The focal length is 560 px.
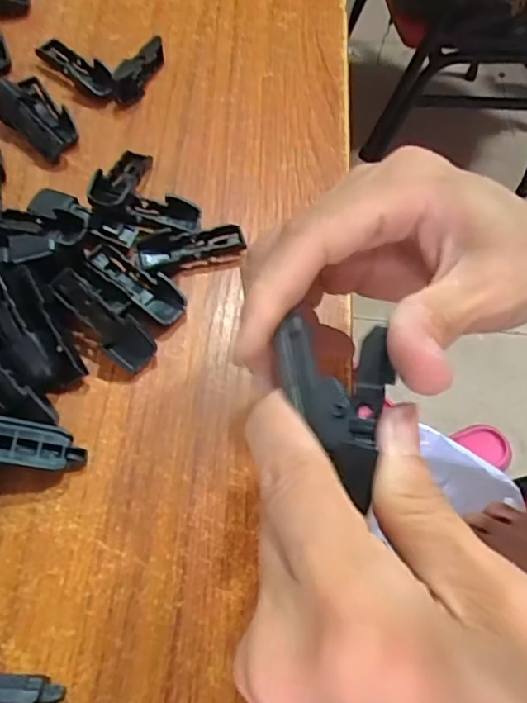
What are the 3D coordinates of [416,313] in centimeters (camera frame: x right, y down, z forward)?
(4.1, -1.0, 14.8)

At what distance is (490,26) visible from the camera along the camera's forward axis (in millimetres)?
824

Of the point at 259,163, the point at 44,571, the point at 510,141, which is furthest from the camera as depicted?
the point at 510,141

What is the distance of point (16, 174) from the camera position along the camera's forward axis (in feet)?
0.931

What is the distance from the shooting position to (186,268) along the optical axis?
266 mm

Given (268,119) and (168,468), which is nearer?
(168,468)

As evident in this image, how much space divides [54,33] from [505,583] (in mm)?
368

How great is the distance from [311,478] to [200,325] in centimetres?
13.9

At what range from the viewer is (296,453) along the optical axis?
133 mm

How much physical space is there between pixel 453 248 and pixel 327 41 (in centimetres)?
24.1

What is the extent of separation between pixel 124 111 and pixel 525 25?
778mm

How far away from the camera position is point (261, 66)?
1.094 feet

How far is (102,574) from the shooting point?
204mm

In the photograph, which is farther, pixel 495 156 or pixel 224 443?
pixel 495 156

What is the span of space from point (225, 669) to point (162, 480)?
0.070m

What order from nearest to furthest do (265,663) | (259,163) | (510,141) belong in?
(265,663) < (259,163) < (510,141)

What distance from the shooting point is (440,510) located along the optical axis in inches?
5.23

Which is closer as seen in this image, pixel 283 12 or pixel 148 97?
pixel 148 97

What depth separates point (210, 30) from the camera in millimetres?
347

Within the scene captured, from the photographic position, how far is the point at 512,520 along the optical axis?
410 mm

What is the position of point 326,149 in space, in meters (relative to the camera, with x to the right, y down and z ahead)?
(0.035, -0.111, 0.305)

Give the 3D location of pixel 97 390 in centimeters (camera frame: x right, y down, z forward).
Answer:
(-7.0, 1.6, 23.6)

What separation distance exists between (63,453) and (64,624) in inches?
2.33
